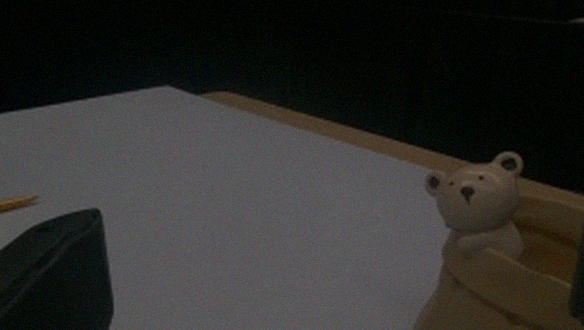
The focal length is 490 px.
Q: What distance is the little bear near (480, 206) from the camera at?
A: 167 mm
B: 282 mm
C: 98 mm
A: A: 167 mm
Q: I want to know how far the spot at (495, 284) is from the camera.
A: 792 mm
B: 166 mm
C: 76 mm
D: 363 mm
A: B: 166 mm
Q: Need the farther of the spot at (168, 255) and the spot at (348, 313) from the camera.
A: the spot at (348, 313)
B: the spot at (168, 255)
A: B: the spot at (168, 255)
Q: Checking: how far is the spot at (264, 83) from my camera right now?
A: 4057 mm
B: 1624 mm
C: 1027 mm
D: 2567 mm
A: B: 1624 mm
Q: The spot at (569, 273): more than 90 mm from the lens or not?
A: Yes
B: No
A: A: Yes
